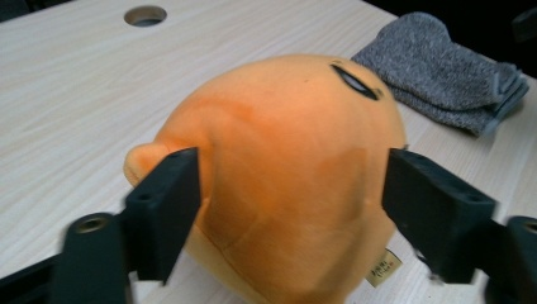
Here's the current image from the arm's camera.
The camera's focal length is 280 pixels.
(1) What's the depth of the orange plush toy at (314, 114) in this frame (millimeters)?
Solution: The orange plush toy at (314, 114) sits about 93 millimeters away.
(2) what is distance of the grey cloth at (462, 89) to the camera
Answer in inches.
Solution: I'd estimate 10 inches.
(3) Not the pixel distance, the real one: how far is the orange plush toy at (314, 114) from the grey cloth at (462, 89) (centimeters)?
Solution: Close to 23 centimeters.
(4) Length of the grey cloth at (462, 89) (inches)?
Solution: close to 6 inches
